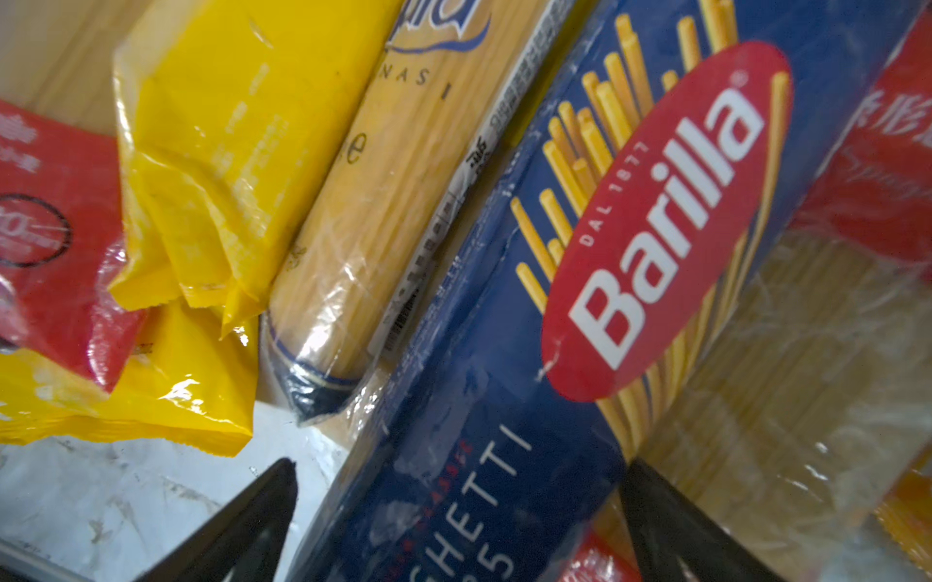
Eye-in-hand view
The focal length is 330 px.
What is the Barilla pack seen at (697,110)'s position relative to the fingertips, in the tool frame in m? 0.053 meters right, 0.088 meters up and 0.018 meters forward, relative to the hand.
Compute the x-y correction (gripper frame, no approach) needed to point the gripper at the wide yellow bag seen at (241,79). Report lengths in m. Jog 0.064 meters left and 0.096 meters up.
find the forward offset of the wide yellow bag seen at (241,79) from the fingertips along the gripper's axis
Report lengths in m. Approx. 0.053 meters.
